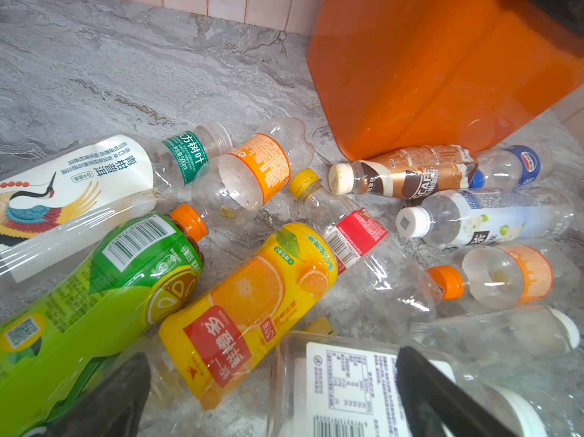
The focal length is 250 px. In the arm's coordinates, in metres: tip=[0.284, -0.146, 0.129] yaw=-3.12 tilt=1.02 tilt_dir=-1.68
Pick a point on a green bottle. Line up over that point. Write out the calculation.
Green bottle: pixel (8, 383)
Going straight down, the gripper lands at: (245, 372)
Offset right in the image ~ -0.112 m
Offset up in the image ~ -0.005 m
Image right, in the arm's axes = (cos(yaw), sin(yaw)) = (cos(-3.12), sin(-3.12)) = (-1.000, -0.022)
Image up, in the arm's axes = (-sin(yaw), cos(yaw)) = (0.022, -1.000)
Move = offset right * image right + offset up * image up = -0.112 * (-1.000, -0.022) + (-0.005) * (0.022, -1.000) = (0.112, 0.007) m
Target = tip + move = (0.284, -0.146) + (0.112, 0.007) = (0.396, -0.139) m
Distance to move = sqrt(0.112**2 + 0.007**2) = 0.112 m
Lined up already (within 0.02 m)? 0.112 >= 0.02, so no
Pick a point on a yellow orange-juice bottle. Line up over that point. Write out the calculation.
Yellow orange-juice bottle: pixel (219, 336)
Going straight down, the gripper lands at: (245, 372)
Offset right in the image ~ -0.019 m
Offset up in the image ~ 0.016 m
Image right, in the arm's axes = (cos(yaw), sin(yaw)) = (cos(-3.12), sin(-3.12)) = (-1.000, -0.022)
Image up, in the arm's axes = (-sin(yaw), cos(yaw)) = (0.022, -1.000)
Move = offset right * image right + offset up * image up = -0.019 * (-1.000, -0.022) + 0.016 * (0.022, -1.000) = (0.019, -0.016) m
Target = tip + move = (0.284, -0.146) + (0.019, -0.016) = (0.303, -0.162) m
Distance to move = sqrt(0.019**2 + (-0.016)**2) = 0.025 m
Lined up already (within 0.02 m)? 0.025 >= 0.02, so no
